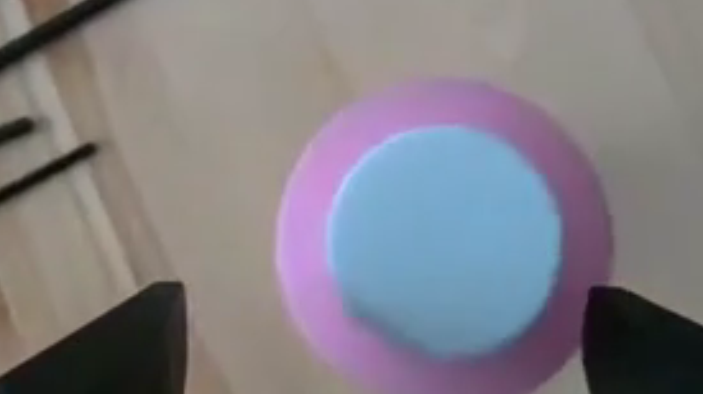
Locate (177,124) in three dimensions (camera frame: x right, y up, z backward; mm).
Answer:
(-57, 24, -269)

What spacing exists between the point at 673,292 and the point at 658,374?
17.6 centimetres

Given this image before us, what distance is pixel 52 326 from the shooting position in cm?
26.8

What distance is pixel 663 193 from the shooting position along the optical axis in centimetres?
25.4

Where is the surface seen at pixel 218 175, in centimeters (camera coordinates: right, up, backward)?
(-4.3, 0.7, -26.7)

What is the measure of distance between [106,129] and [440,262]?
19.8 centimetres

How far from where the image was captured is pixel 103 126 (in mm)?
272

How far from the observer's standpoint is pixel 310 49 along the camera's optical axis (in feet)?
0.876

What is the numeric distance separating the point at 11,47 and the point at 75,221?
0.063 m

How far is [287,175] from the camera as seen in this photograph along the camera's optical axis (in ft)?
0.868

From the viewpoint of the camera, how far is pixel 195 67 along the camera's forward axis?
27.0cm

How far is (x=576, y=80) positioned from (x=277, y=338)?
0.403 ft

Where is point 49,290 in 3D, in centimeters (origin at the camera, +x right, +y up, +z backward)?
(-10.0, -3.1, -26.9)

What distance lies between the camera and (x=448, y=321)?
9.8 centimetres

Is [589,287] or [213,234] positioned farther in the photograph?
[213,234]

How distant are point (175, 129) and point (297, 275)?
0.513 ft

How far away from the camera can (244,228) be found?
0.265 meters

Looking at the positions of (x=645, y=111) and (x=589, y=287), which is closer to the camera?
(x=589, y=287)

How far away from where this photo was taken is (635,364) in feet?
0.306

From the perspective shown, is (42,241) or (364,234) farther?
(42,241)
